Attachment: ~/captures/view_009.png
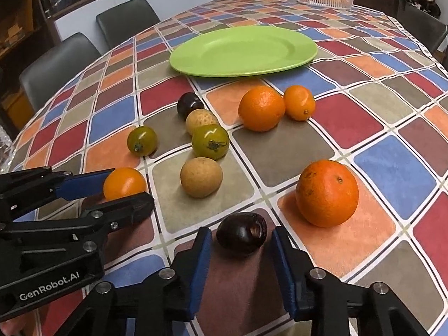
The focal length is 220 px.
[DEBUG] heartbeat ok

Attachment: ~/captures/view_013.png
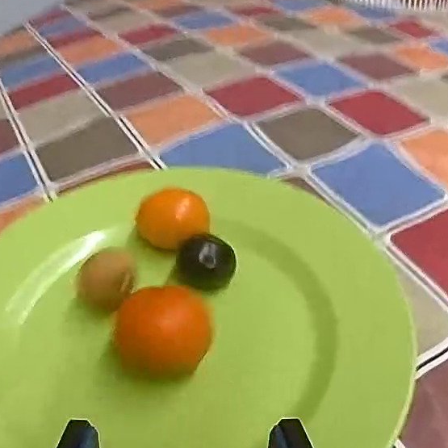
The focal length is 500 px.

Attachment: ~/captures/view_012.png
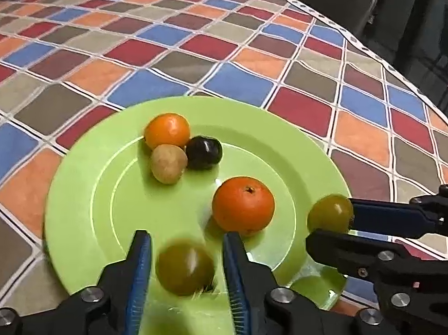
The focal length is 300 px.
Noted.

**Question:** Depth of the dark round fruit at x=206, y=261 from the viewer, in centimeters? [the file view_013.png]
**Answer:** 22.6

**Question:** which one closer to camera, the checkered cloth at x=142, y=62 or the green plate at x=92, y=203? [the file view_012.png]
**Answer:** green plate

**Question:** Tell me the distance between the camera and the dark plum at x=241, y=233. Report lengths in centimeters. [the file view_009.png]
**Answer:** 11.0

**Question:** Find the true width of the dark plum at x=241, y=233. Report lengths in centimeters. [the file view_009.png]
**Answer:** 2.8

